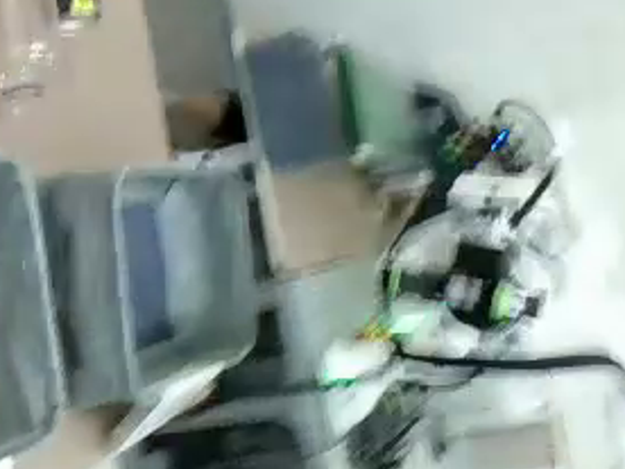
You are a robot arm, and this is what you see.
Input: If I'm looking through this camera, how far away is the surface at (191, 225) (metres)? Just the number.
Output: 0.910
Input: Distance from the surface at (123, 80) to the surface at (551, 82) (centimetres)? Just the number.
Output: 203.1
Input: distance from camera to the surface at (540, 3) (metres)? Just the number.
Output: 2.640
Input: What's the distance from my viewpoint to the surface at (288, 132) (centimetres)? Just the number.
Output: 156.6
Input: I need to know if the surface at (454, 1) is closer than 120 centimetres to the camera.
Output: no
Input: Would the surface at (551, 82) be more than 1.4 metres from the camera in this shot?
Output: yes
